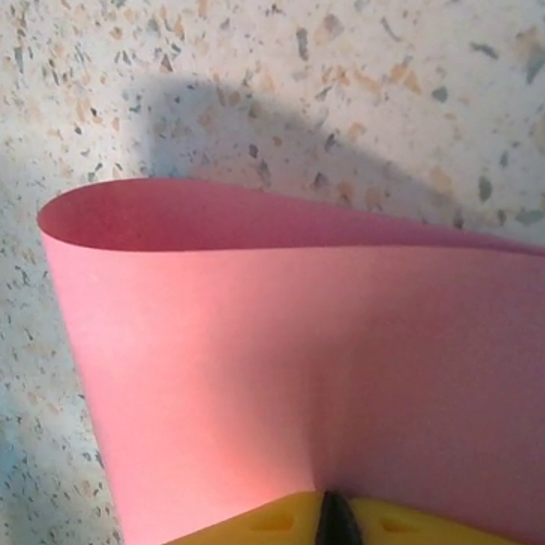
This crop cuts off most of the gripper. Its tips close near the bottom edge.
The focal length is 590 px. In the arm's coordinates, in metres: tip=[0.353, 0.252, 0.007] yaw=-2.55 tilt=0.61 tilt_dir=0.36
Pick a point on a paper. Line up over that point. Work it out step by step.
Paper: at (418, 371)
Spot straight below the gripper: (339, 520)
Offset right in the picture ≈ 0.014 m
Offset up in the picture ≈ 0.030 m
Picture right, in the arm's axes = (cos(yaw), sin(yaw)) = (cos(-2.55), sin(-2.55)) = (-0.830, -0.558)
Picture up, in the arm's axes = (-sin(yaw), cos(yaw)) = (0.558, -0.830)
Move = offset right * picture right + offset up * picture up = 0.014 * (-0.830, -0.558) + 0.030 * (0.558, -0.830) = (0.005, -0.033) m
Goal = tip + move = (0.353, 0.252) + (0.005, -0.033) = (0.358, 0.219) m
Length of the move = sqrt(0.005^2 + (-0.033)^2) = 0.033 m
Lined up already (within 0.02 m)? 0.033 >= 0.02, so no
